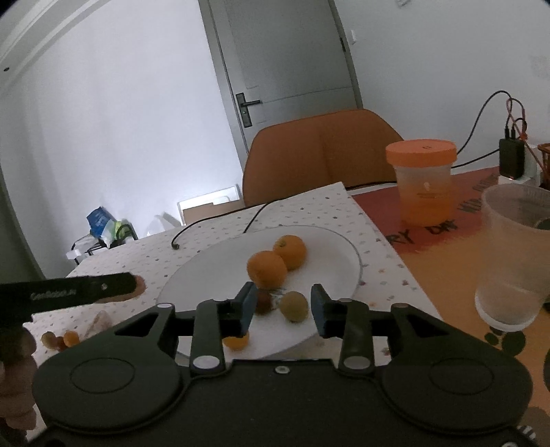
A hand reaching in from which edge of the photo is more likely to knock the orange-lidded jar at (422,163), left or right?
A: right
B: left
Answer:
A
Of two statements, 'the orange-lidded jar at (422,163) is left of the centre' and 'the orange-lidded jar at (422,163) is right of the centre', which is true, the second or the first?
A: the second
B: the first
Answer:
A
